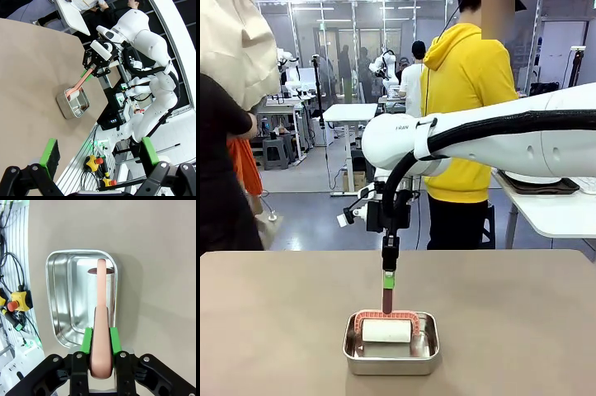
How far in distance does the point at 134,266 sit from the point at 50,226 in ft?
0.647

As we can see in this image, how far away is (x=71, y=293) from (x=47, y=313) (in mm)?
103

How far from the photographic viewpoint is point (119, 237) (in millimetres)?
233

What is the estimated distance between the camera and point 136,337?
0.904ft

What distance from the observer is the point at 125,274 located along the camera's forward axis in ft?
0.812

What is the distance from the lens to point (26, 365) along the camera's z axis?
573 mm

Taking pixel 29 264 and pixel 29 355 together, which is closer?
pixel 29 264

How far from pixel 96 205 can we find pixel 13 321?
0.633m

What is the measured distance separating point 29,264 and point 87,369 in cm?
32.7

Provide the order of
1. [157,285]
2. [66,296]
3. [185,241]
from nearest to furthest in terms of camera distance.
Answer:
[185,241]
[157,285]
[66,296]

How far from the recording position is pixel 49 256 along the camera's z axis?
0.234 metres

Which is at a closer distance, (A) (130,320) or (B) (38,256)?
(A) (130,320)

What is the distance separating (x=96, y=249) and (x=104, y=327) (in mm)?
167

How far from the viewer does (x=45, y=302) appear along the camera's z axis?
0.351 m

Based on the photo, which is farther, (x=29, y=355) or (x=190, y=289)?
(x=29, y=355)

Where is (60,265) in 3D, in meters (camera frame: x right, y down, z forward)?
(-0.070, -0.061, 0.270)

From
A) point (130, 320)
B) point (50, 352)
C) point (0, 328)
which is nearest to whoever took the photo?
point (130, 320)

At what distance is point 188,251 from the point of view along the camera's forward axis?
0.626ft

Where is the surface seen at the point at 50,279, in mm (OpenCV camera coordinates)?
(-84, -34, 255)

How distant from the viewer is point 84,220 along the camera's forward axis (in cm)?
24.8

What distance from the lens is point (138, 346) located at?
0.279m

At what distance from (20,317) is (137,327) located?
1.933 feet

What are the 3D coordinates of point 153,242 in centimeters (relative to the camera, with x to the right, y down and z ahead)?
(8.7, -8.8, 21.2)
